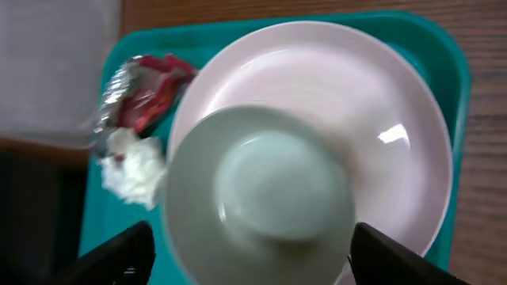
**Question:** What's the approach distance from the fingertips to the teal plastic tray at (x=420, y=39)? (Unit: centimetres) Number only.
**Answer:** 9.2

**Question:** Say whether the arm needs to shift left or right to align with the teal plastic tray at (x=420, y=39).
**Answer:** right

